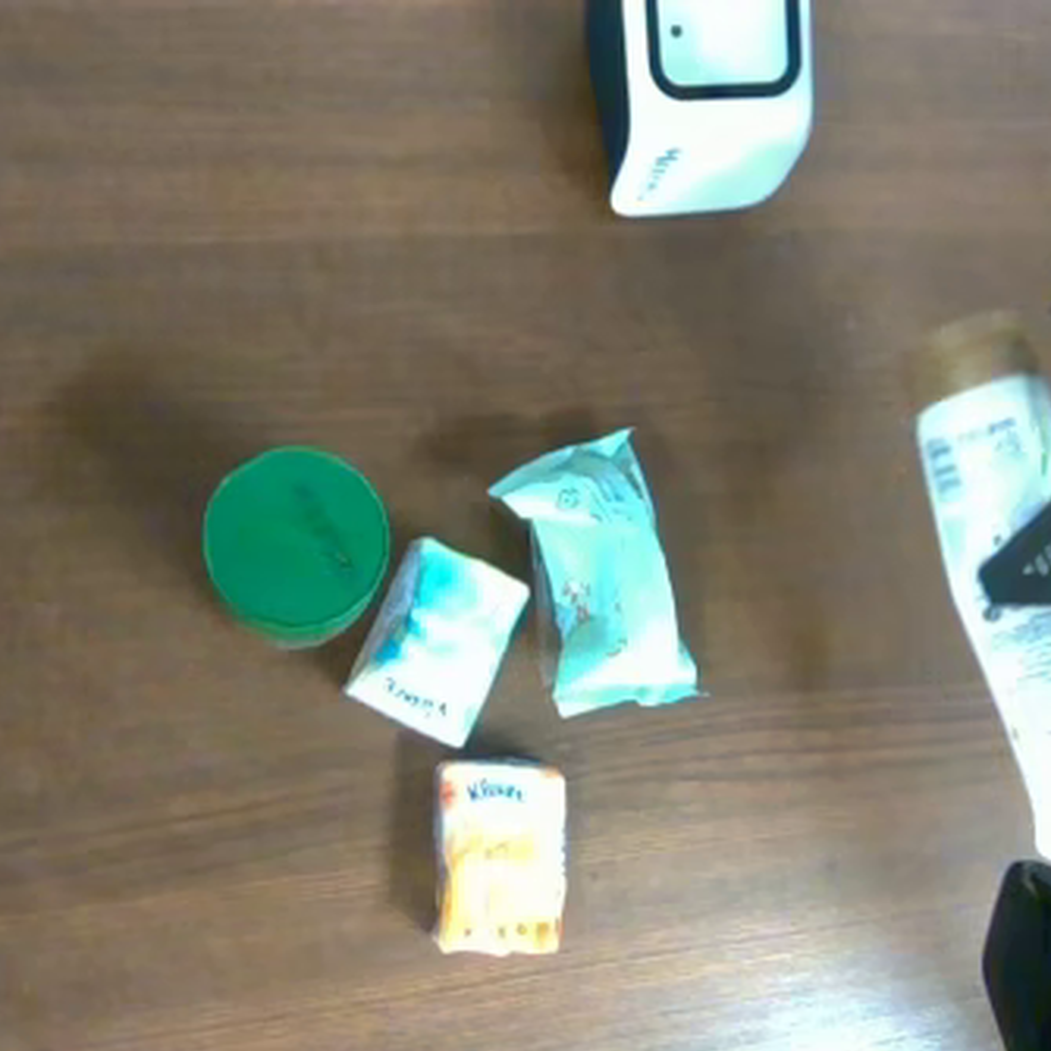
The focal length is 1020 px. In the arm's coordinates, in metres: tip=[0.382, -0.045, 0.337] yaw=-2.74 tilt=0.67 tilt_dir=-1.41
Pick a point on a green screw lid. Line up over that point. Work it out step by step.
Green screw lid: at (296, 534)
Spot straight below the gripper: (335, 799)
Error right in the picture ≈ -0.021 m
Error up in the picture ≈ 0.095 m
Picture right, in the arm's axes = (cos(yaw), sin(yaw)) = (cos(-2.74), sin(-2.74)) = (-0.920, -0.391)
Picture up, in the arm's axes = (-sin(yaw), cos(yaw)) = (0.391, -0.920)
Move = error right * picture right + error up * picture up = -0.021 * (-0.920, -0.391) + 0.095 * (0.391, -0.920) = (0.056, -0.079) m
New position = tip + move = (0.382, -0.045) + (0.056, -0.079) = (0.438, -0.124) m
Length of the move = sqrt(0.056^2 + (-0.079)^2) = 0.097 m
Lined up already (within 0.02 m)? 0.097 >= 0.02, so no
